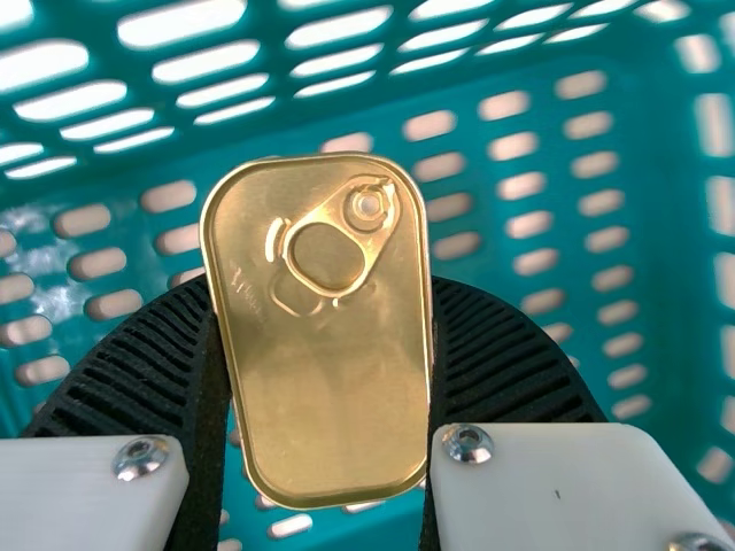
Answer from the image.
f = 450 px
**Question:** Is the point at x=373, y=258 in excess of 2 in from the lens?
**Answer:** Yes.

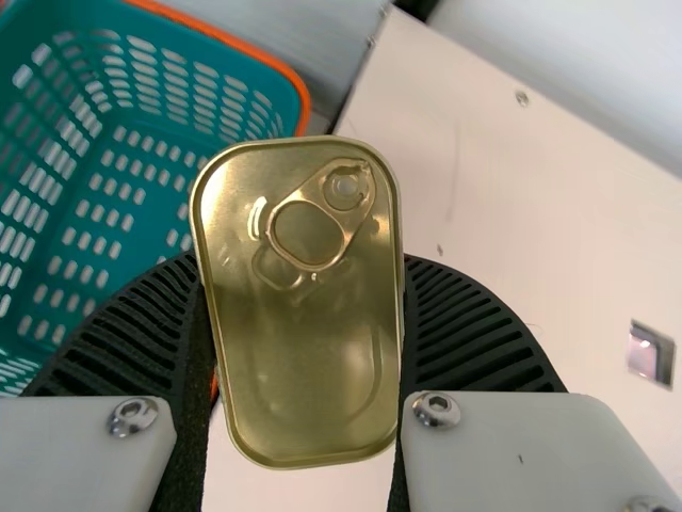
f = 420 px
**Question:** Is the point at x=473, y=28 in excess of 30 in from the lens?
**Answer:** No.

